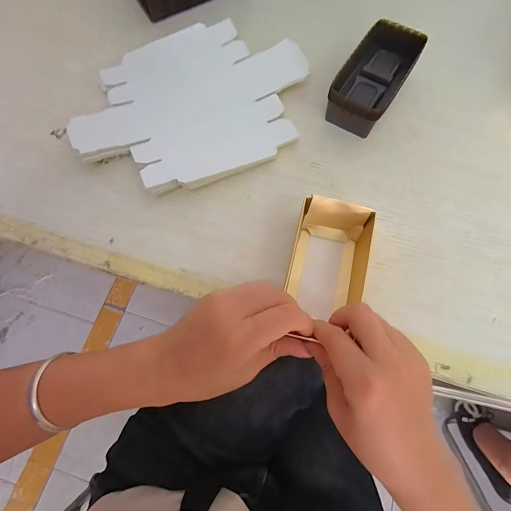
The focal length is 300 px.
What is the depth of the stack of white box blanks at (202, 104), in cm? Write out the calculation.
Edge pixels: (73, 149), (308, 63)
Real size: about 25.9 cm
Apparent size = sqrt((308 - 73)^2 + (149 - 63)^2) = 250 px
Depth = focal length * real size / apparent size = 300 * 25.9 / 250 = 31.1 cm
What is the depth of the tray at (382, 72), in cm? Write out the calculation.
Edge pixels: (404, 25), (339, 127)
Real size: about 12.4 cm
Apparent size = sqrt((404 - 339)^2 + (127 - 25)^2) = 121 px
Depth = focal length * real size / apparent size = 300 * 12.4 / 121 = 30.7 cm
